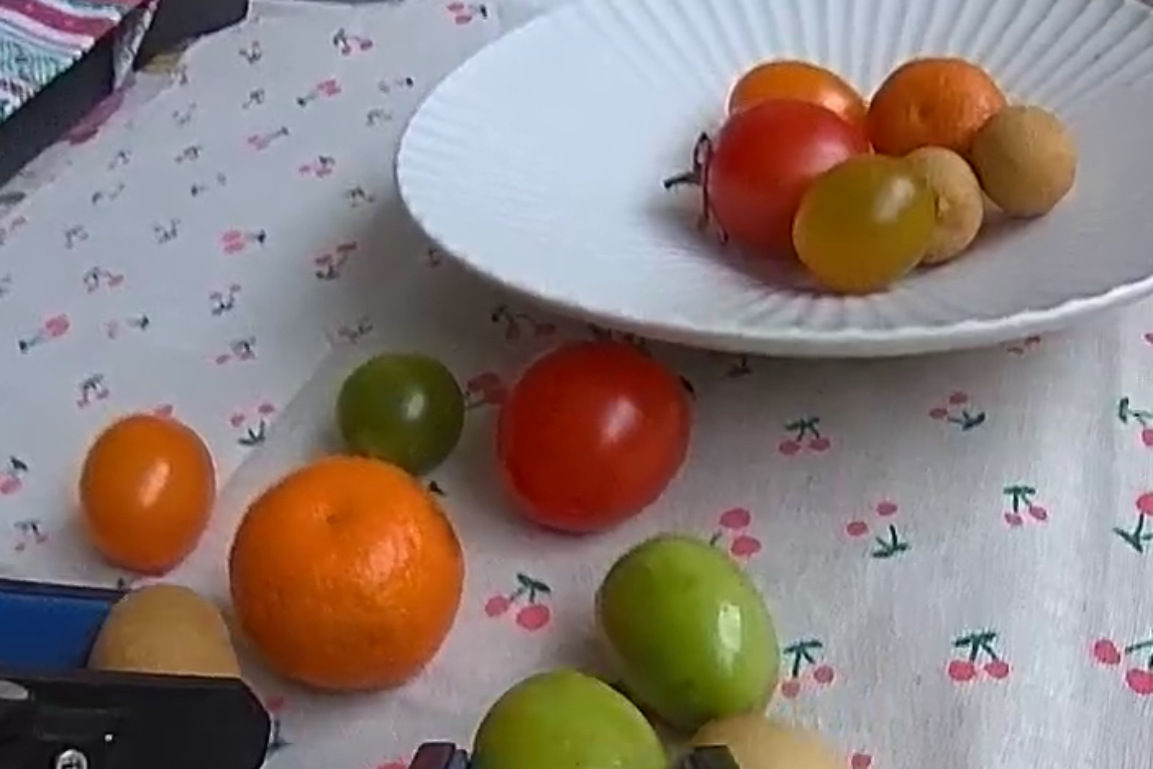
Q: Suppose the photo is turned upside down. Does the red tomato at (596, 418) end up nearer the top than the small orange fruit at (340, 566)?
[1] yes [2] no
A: [2]
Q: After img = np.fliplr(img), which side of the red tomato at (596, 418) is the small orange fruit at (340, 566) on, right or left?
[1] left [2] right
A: [2]
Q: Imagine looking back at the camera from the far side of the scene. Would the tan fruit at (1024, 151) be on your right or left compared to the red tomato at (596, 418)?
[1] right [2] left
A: [2]
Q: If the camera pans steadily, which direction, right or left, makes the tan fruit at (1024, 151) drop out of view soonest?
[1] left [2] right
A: [1]
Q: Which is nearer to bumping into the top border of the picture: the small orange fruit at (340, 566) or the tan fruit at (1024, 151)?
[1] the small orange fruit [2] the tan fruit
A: [2]
